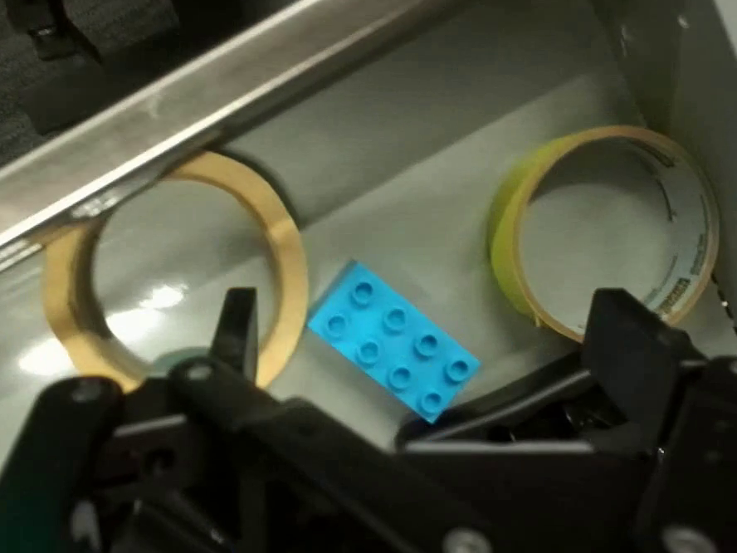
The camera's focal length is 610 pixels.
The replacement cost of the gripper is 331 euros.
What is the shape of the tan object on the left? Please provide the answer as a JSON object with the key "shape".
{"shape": "ring"}
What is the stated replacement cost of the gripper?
331 euros
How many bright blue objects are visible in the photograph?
There is one bright blue object.
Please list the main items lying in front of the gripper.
Toy brick, tan ring, yellow tape roll
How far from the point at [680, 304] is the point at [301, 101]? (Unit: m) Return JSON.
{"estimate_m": 0.168}
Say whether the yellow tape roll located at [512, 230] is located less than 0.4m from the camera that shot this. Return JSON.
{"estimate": true}
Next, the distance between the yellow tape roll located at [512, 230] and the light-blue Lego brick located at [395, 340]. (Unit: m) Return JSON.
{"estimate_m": 0.059}
